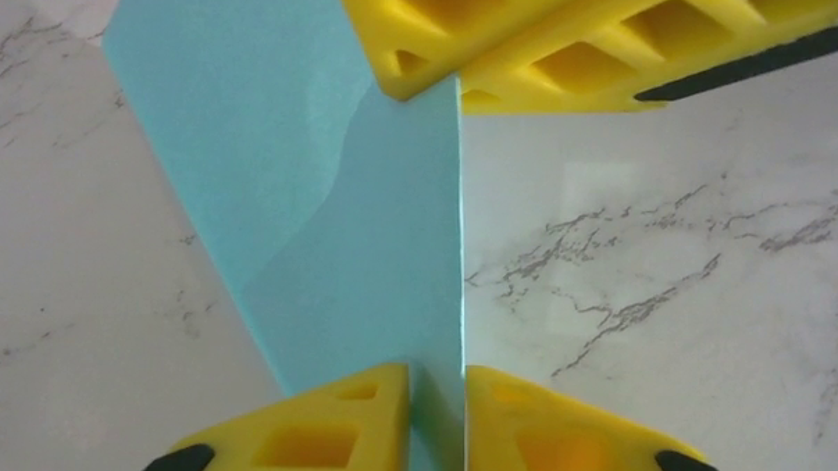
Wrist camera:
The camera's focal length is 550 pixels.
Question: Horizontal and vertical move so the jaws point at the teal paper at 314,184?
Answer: Left: 2.4 centimeters; up: 2.6 centimeters.

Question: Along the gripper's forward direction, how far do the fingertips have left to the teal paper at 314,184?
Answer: About 3.1 centimeters.

